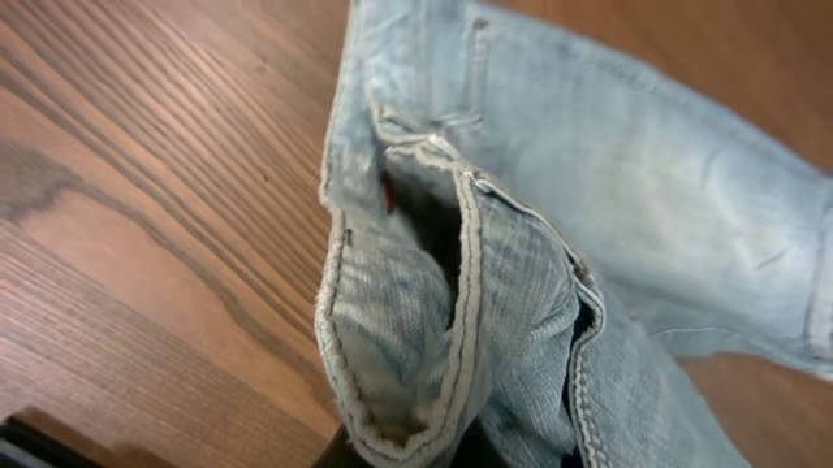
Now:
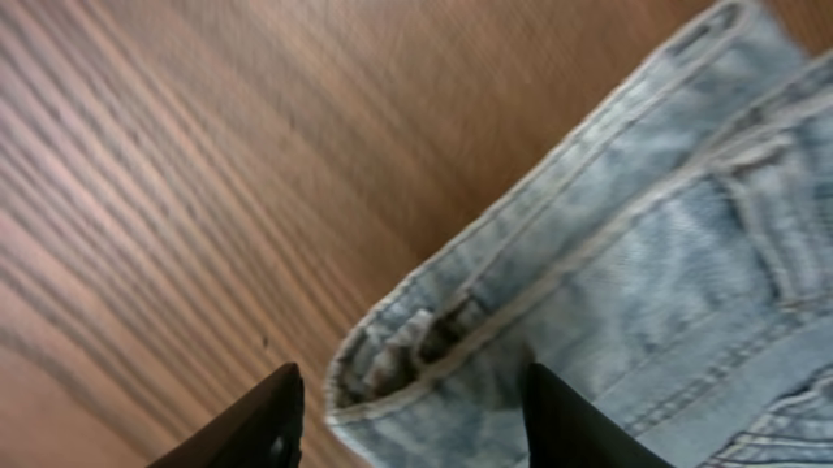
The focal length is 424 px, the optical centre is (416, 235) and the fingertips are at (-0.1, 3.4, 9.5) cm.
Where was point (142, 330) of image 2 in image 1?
[193, 182]
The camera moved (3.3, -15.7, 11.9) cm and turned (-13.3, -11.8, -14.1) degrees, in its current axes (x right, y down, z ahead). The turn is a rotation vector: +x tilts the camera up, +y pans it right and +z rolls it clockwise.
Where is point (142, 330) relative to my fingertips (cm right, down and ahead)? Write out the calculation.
In image 1: (193, 182)
Lens distortion: small
Corrected for the turn = (193, 182) rotated by (13.3, 11.8, 14.1) degrees = (314, 43)
Parallax in y = 43 − 330 = -287 px
Pixels from centre = 43 − 235 = -192 px
Depth = (focal length × move down − pixels from centre × move ahead) ÷ parallax = (424 × (-15.7) − (-192) × 11.9) ÷ (-287) = (-6656.8 − (-2284.8)) ÷ (-287) = -4372 ÷ (-287) = 15.2 cm
Right of the camera = (x − centre x) × depth ÷ focal length = (142 − 416) × 15.2 ÷ 424 = -9.8 cm
Down from the camera = (y − centre y) × depth ÷ focal length = (330 − 235) × 15.2 ÷ 424 = 3.4 cm
From the fingertips = (right, down, depth) − fingertips = (-9.8, 3.4, 15.2) − (-0.1, 3.4, 9.5) = (-9.7, 0.0, 5.7) cm
Between the fingers? no
